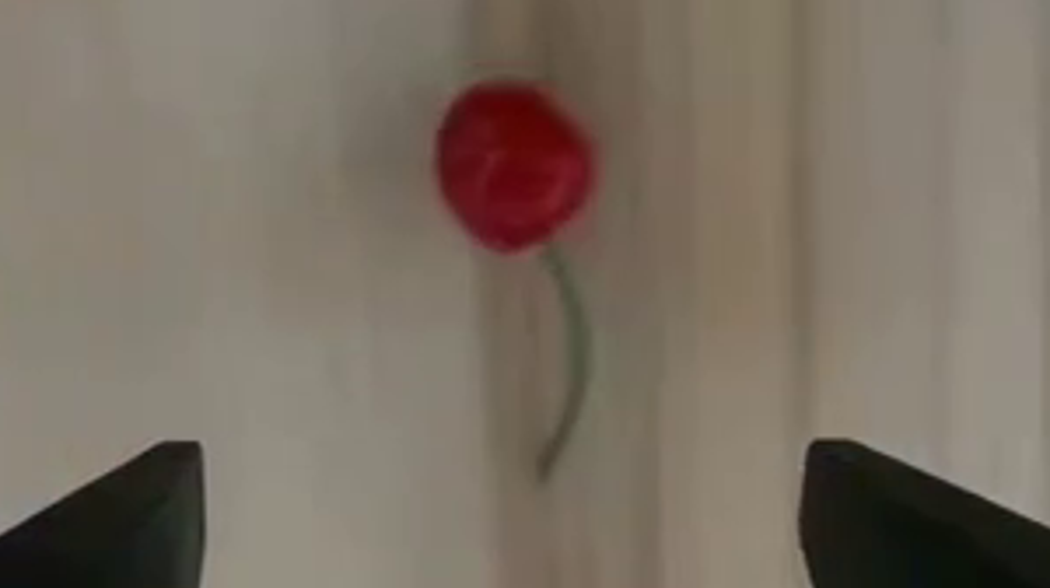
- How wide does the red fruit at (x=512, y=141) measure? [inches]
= 0.9
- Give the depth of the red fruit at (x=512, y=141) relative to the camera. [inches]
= 6.4
